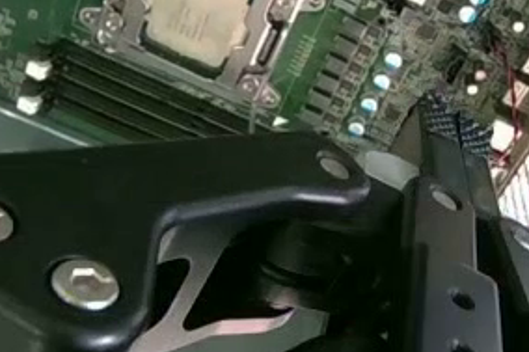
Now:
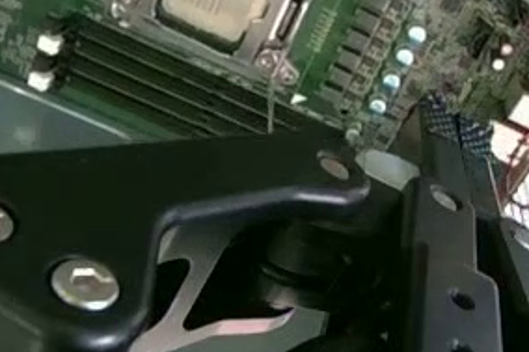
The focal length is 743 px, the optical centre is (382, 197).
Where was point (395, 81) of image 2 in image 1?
[373, 104]
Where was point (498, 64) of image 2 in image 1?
[472, 89]
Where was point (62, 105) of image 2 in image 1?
[51, 127]
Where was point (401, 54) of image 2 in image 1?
[378, 79]
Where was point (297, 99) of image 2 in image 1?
[278, 122]
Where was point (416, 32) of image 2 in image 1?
[392, 58]
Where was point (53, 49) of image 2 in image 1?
[41, 74]
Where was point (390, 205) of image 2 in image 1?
on the gripper
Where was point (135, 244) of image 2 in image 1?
on the gripper
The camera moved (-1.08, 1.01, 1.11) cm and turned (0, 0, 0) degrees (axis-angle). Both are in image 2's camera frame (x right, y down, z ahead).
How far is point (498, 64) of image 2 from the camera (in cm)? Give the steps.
Match in image 1: (472, 89)
Lens distortion: small
Without the rotation = (472, 89) rotated by (0, 0, 0) degrees = (472, 89)
Shift in x = 472 - 498 = -26 px
Pixels from centre = 472 - 382 = 90 px
Depth = (focal length * move right - pixels from centre * move ahead) / shift = (743 * (-1.08) - 90 * 1.11) / (-26) = (-802.44 - 99.9) / (-26) = -902.34 / (-26) = 34.7 cm
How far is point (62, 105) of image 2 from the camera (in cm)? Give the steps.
Match in image 1: (51, 127)
Lens distortion: small
Without the rotation = (51, 127) rotated by (0, 0, 0) degrees = (51, 127)
Shift in y = 127 - 105 = 22 px
Pixels from centre = 127 - 197 = -70 px
Depth = (focal length * move down - pixels from centre * move ahead) / shift = (743 * 1.01 - (-70) * 1.11) / 22 = (750.43 - (-77.7)) / 22 = 828.13 / 22 = 37.6 cm
